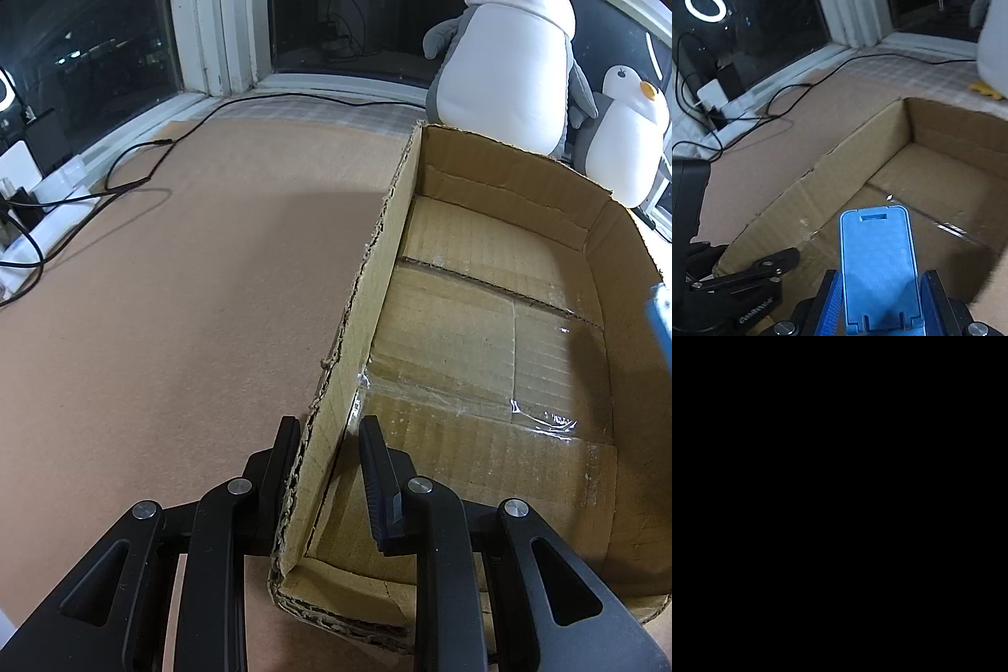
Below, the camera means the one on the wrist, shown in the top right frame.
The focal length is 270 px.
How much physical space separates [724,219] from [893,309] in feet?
0.936

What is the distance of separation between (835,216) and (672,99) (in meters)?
0.380

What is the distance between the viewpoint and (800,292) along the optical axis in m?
0.217

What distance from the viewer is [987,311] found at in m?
0.159

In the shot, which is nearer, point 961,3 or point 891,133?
point 891,133

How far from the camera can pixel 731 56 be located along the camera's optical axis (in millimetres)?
511

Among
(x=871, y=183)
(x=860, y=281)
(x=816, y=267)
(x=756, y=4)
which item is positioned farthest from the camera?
(x=756, y=4)

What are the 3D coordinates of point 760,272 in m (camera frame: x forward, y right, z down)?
(0.179, -0.060, 0.073)

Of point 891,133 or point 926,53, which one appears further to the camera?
point 926,53

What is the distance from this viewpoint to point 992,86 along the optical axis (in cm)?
34.2

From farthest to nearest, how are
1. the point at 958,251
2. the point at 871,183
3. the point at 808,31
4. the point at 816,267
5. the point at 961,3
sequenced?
the point at 808,31 > the point at 961,3 > the point at 871,183 > the point at 816,267 > the point at 958,251

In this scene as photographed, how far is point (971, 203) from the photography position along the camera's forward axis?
22.6 cm

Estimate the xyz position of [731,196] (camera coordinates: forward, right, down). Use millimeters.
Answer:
(355, -152, 36)

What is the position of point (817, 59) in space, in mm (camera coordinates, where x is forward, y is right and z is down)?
(619, -59, -262)

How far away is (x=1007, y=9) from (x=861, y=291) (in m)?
0.369

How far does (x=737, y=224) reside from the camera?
0.314 meters

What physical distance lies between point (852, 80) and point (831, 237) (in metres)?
0.346

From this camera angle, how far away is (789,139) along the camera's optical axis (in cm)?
41.1

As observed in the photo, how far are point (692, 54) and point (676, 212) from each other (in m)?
0.436

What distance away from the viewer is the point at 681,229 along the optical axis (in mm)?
114

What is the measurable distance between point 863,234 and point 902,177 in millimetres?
157

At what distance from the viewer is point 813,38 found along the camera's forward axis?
0.622 metres

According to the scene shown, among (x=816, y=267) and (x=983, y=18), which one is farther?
(x=983, y=18)
